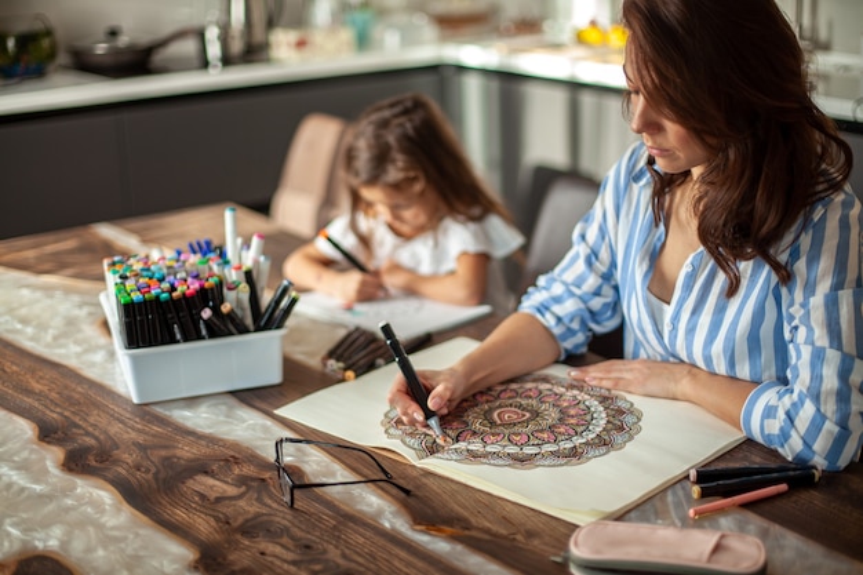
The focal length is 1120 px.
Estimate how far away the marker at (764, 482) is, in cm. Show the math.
Edge pixels: (691, 492), (821, 474)
Physical size across the view ≈ 14.3 cm
Size in pixels = sqrt((821 - 691)^2 + (492 - 474)^2) = 131 px
Distance = focal length * physical size / size in pixels = 1120 * 14.3 / 131 = 122.3 cm
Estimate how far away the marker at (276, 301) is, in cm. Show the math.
Edge pixels: (288, 280), (257, 330)
Physical size across the view ≈ 8.4 cm
Size in pixels = sqrt((288 - 257)^2 + (330 - 280)^2) = 59 px
Distance = focal length * physical size / size in pixels = 1120 * 8.4 / 59 = 159.5 cm
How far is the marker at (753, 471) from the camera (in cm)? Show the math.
Edge pixels: (689, 480), (812, 466)
Physical size across the view ≈ 13.8 cm
Size in pixels = sqrt((812 - 689)^2 + (480 - 466)^2) = 124 px
Distance = focal length * physical size / size in pixels = 1120 * 13.8 / 124 = 124.6 cm
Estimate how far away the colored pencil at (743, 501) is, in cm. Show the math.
Edge pixels: (687, 514), (789, 486)
Physical size across the view ≈ 11.3 cm
Size in pixels = sqrt((789 - 687)^2 + (514 - 486)^2) = 106 px
Distance = focal length * physical size / size in pixels = 1120 * 11.3 / 106 = 119.4 cm
